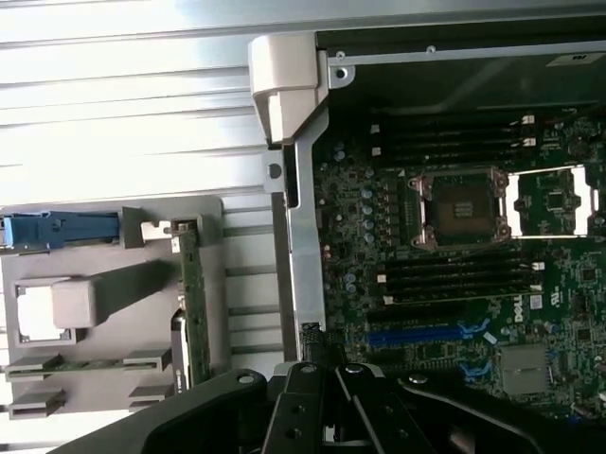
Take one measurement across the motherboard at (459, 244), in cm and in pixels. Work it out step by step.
True size ≈ 25.1 cm
Opposite edges: (459, 114), (459, 375)
Size in the image = 375 - 114 = 261 px
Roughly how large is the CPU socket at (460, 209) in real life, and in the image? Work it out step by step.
True size ≈ 8.2 cm
Opposite edges: (419, 211), (505, 207)
Size in the image = √((505 - 419)² + (211 - 207)²) = 86 px
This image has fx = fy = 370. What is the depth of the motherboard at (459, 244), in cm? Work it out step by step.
Depth = focal length · true size / size in the image = 370 · 25.1 / 261 = 35.6 cm
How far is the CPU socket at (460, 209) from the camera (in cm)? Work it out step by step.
Depth = focal length · true size / size in the image = 370 · 8.2 / 86 = 35.3 cm
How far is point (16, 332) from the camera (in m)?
0.350
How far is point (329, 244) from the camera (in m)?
0.352
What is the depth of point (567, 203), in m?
0.357
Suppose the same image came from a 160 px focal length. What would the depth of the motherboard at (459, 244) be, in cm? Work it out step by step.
Depth = focal length · true size / size in the image = 160 · 25.1 / 261 = 15.4 cm
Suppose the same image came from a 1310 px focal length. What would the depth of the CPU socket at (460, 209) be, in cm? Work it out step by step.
Depth = focal length · true size / size in the image = 1310 · 8.2 / 86 = 124.9 cm
